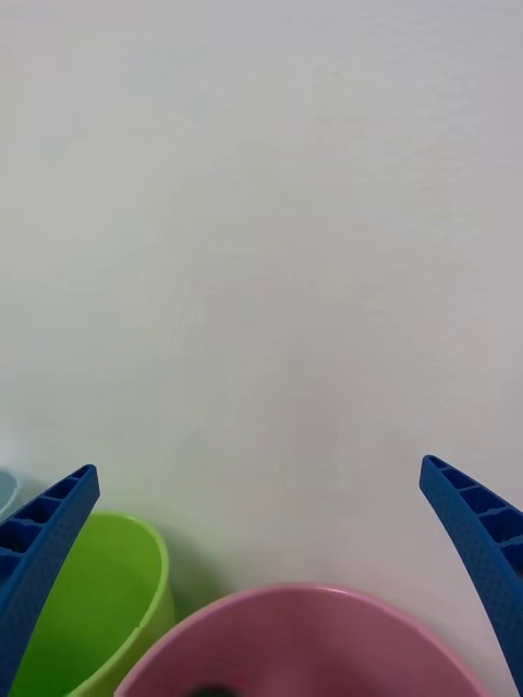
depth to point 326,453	9.5 inches
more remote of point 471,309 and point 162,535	Point 162,535
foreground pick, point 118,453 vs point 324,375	Point 324,375
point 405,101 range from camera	7.2 inches
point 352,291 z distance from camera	8.4 inches
